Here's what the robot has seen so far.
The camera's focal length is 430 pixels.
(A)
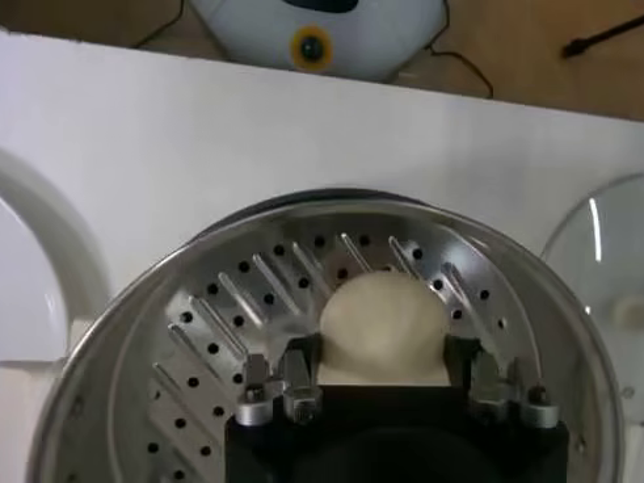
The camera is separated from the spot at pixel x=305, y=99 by 15.4 inches.
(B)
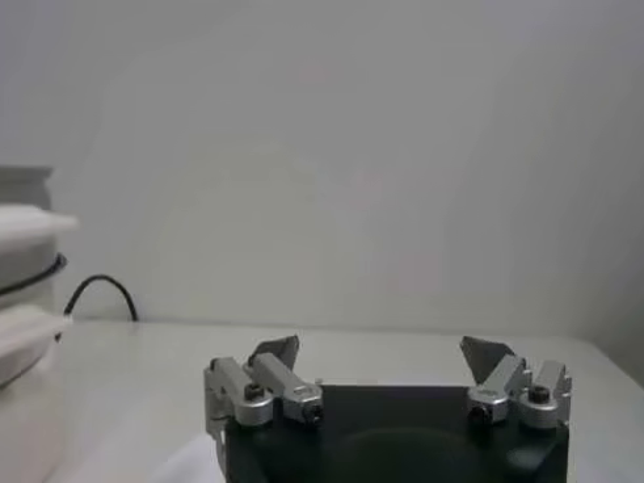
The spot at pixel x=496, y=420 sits 5.4 inches from the camera.
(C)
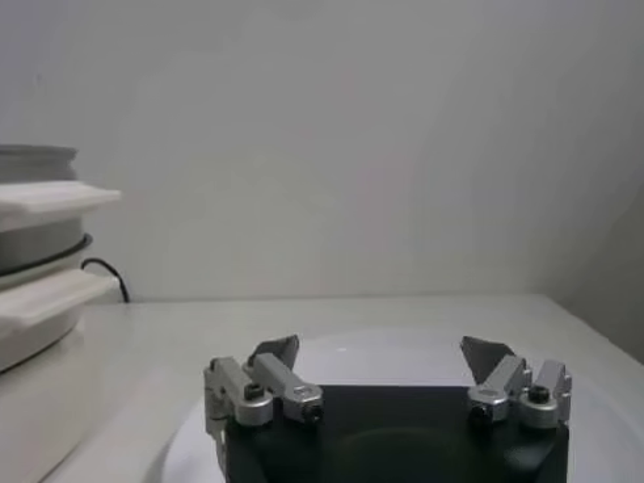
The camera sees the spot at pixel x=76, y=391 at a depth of 13.2 inches.
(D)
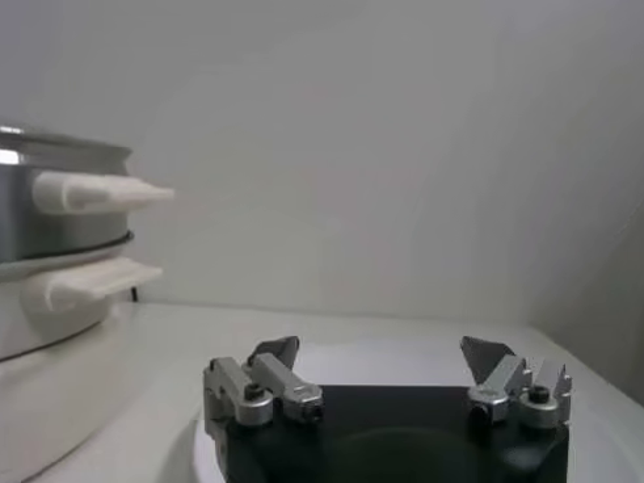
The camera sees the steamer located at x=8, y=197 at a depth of 10.3 inches.
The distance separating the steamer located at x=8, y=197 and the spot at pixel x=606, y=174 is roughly 28.8 inches.
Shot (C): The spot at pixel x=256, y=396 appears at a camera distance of 5.7 inches.
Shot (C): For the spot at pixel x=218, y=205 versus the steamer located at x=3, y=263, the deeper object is the spot at pixel x=218, y=205.
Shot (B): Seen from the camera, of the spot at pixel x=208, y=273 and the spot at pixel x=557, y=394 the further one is the spot at pixel x=208, y=273.
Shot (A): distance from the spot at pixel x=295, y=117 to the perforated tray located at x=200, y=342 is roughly 8.7 inches
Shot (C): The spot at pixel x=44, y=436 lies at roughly 11.9 inches from the camera.
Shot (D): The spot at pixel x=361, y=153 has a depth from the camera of 25.4 inches.
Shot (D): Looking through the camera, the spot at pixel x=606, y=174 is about 24.9 inches away.
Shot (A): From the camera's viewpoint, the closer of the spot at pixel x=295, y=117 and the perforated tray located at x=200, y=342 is the perforated tray located at x=200, y=342.
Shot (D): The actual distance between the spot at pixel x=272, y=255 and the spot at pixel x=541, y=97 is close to 18.8 inches.
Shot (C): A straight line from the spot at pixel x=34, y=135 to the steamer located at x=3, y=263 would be 17.8 inches long.
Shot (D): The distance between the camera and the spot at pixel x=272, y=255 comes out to 26.6 inches.
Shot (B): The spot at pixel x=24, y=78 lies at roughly 24.4 inches from the camera.
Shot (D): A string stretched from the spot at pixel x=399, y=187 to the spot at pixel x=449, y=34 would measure 9.2 inches.
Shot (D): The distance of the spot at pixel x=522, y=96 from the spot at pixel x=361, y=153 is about 10.2 inches.
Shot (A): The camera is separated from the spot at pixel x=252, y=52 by 33.5 inches.
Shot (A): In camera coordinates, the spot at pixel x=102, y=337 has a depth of 7.8 inches.
